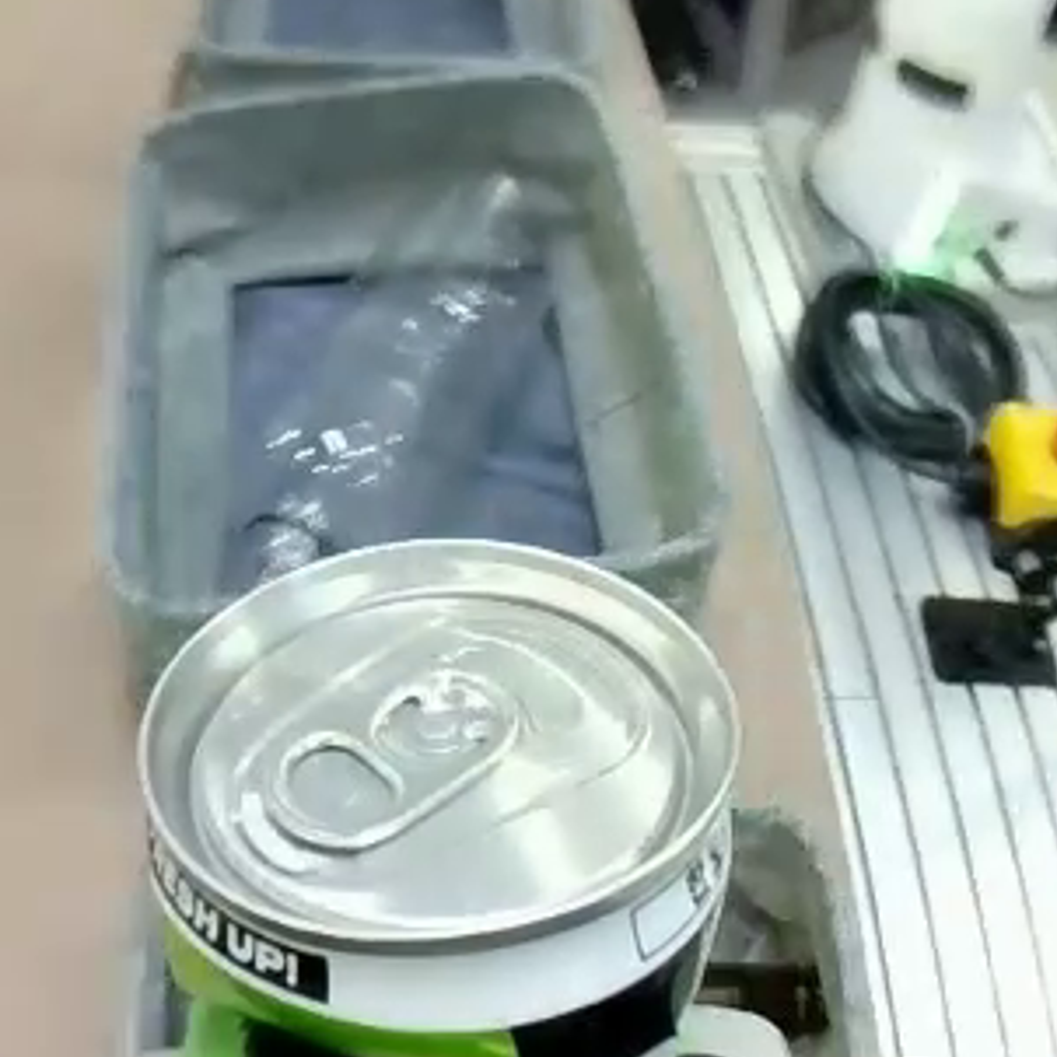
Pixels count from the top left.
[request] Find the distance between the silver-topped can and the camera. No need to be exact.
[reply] It's 11 cm away.
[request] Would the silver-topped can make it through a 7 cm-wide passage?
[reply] yes
